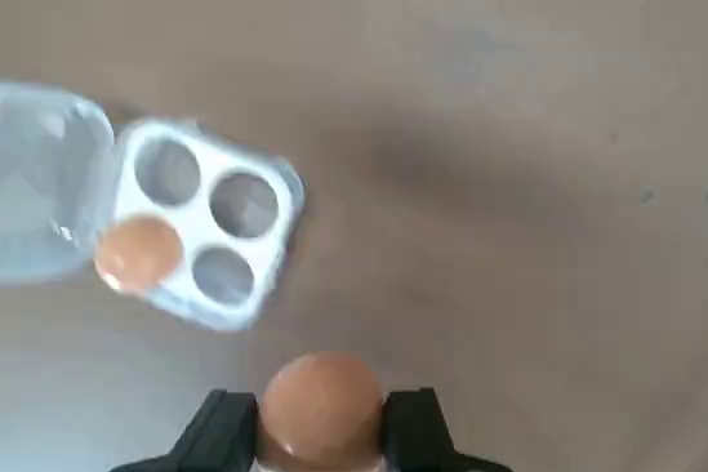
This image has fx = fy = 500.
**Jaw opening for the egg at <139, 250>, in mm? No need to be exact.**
approx. 45 mm

